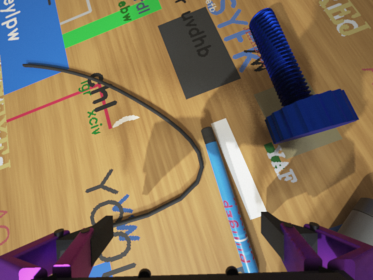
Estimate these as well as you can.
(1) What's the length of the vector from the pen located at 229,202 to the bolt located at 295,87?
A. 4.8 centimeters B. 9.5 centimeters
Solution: B.
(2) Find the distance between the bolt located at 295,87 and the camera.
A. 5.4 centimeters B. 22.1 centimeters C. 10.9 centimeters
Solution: C.
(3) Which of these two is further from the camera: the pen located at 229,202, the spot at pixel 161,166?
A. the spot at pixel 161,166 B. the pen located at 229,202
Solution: A.
